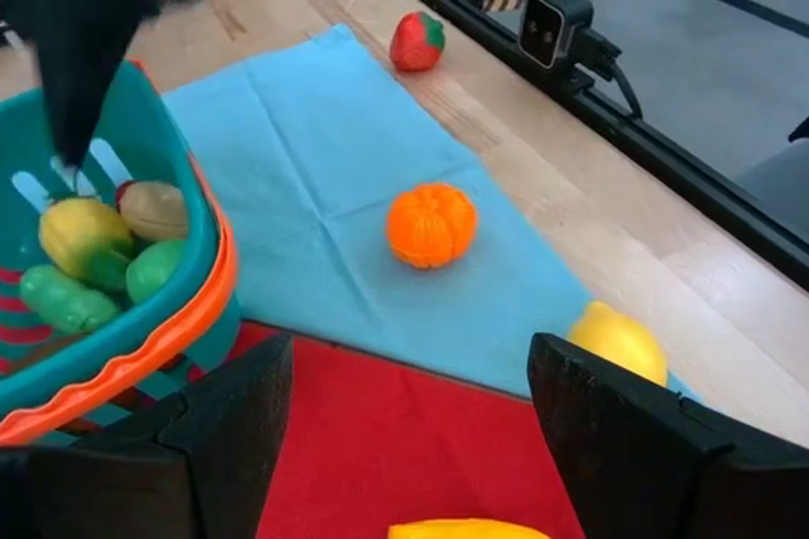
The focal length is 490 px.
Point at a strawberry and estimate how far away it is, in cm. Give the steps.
Location: (417, 45)
Opposite edges: (391, 41), (444, 41)
Size in pixels = 444 − 391 = 53 px
Physical size ≈ 4.3 cm
Distance = focal length × physical size ÷ size in pixels = 490 × 4.3 ÷ 53 = 39.8 cm
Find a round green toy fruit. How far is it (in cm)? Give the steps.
Location: (150, 270)
Opposite edges: (129, 292), (180, 240)
Size in pixels = √((180 − 129)² + (292 − 240)²) = 73 px
Physical size ≈ 3.9 cm
Distance = focal length × physical size ÷ size in pixels = 490 × 3.9 ÷ 73 = 26.2 cm
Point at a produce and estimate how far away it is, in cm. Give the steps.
Location: (77, 309)
Opposite edges: (54, 326), (77, 281)
Size in pixels = √((77 − 54)² + (326 − 281)²) = 51 px
Physical size ≈ 2.9 cm
Distance = focal length × physical size ÷ size in pixels = 490 × 2.9 ÷ 51 = 27.9 cm
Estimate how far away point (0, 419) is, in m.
0.181
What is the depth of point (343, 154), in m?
0.365
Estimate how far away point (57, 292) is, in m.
0.284
